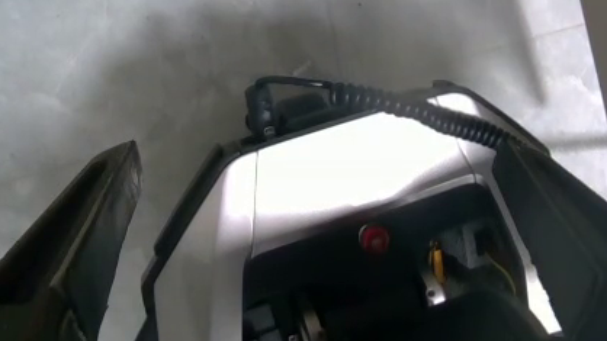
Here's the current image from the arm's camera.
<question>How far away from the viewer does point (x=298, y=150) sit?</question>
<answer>~41.2 centimetres</answer>
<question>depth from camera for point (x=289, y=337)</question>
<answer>~46.8 centimetres</answer>
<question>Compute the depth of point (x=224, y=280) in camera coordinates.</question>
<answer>~41.8 centimetres</answer>
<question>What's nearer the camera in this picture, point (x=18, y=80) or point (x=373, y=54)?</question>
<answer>point (x=18, y=80)</answer>
